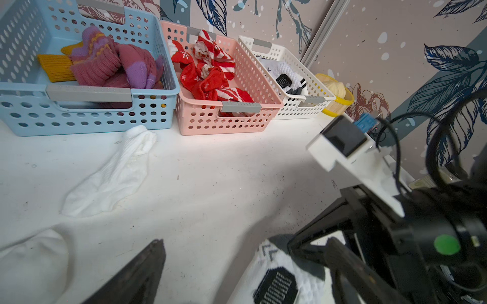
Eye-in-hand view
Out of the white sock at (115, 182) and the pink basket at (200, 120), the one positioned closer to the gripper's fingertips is the white sock.
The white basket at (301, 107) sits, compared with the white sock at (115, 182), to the right in the photo.
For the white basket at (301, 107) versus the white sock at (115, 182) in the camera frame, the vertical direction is up.
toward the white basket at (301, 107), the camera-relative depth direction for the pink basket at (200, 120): farther
